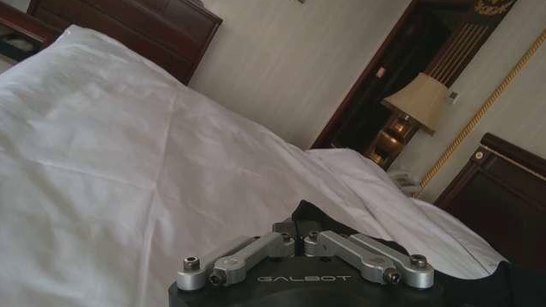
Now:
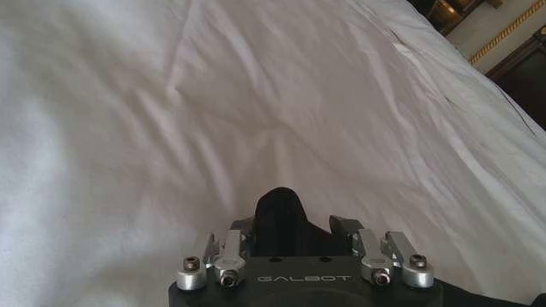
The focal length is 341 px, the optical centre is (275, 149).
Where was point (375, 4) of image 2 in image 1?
[326, 156]
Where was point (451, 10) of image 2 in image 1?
[394, 141]
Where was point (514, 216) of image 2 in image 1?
out of view
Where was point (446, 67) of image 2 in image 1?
[405, 225]
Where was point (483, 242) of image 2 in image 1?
out of view
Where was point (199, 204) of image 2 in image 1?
out of view
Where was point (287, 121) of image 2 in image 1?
out of view
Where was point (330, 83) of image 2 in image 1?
out of view
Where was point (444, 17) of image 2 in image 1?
[390, 147]
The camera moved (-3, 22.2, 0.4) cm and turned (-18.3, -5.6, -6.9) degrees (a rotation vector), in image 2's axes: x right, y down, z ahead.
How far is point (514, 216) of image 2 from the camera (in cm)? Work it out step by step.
In image 1: out of view, so can't triangulate
Depth by eye ≈ 65.3 cm
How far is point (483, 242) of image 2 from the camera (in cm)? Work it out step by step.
In image 1: out of view, so can't triangulate
Depth by eye ≈ 49.3 cm
